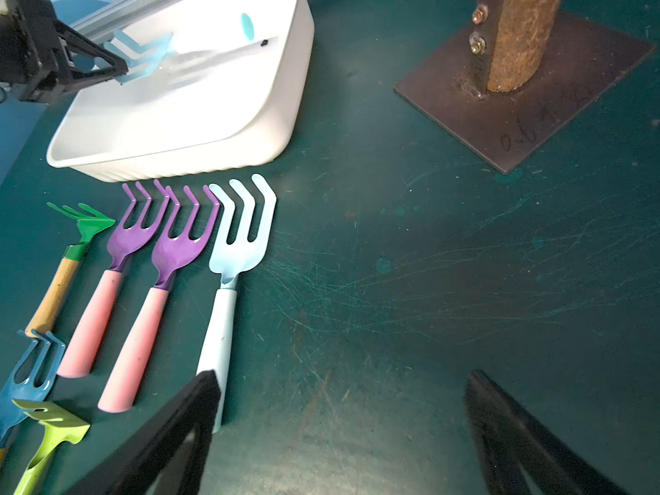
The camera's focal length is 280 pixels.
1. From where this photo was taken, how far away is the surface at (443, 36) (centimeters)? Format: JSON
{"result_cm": 29.1}
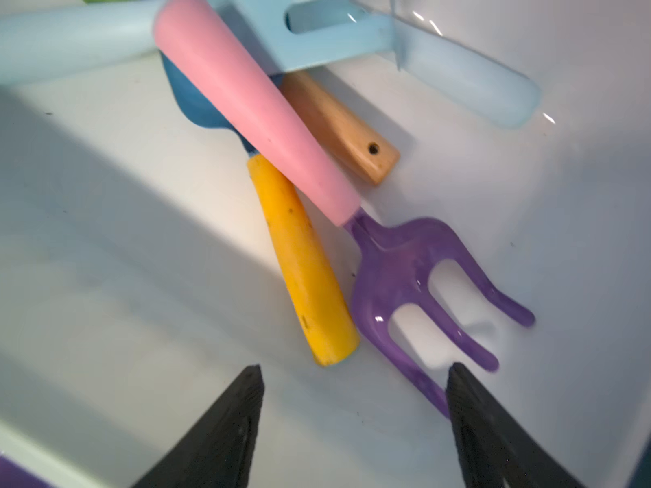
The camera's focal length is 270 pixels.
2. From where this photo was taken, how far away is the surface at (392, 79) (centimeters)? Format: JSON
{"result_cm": 15.7}
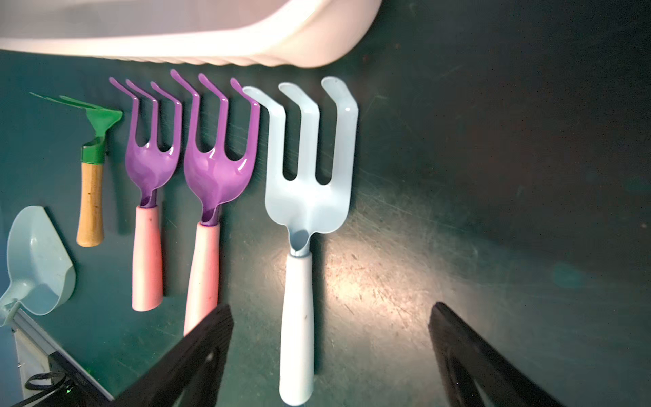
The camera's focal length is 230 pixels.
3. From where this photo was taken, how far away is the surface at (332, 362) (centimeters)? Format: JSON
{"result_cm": 17.3}
